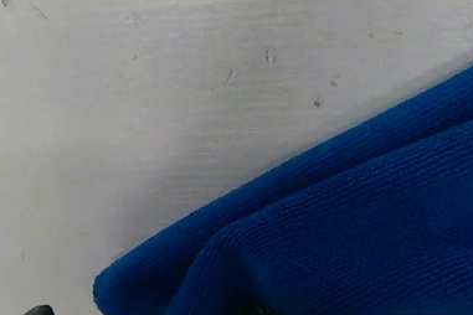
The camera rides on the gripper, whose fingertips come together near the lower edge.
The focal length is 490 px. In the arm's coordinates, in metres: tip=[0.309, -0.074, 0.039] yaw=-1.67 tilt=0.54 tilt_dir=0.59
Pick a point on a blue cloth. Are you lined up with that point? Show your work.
Blue cloth: pixel (405, 242)
Where the gripper would land: (162, 294)
Error right in the image ≈ 0.066 m
Error up in the image ≈ 0.031 m
Image right, in the arm's axes = (cos(yaw), sin(yaw)) = (cos(-1.67), sin(-1.67)) = (-0.099, -0.995)
Image up, in the arm's axes = (-sin(yaw), cos(yaw)) = (0.995, -0.099)
Move = error right · image right + error up · image up = 0.066 · (-0.099, -0.995) + 0.031 · (0.995, -0.099) = (0.024, -0.069) m
Goal = tip + move = (0.309, -0.074) + (0.024, -0.069) = (0.333, -0.143) m
Length of the move = √(0.024² + (-0.069)²) = 0.073 m
Lined up (within 0.02 m)? 0.073 ≥ 0.02, so no
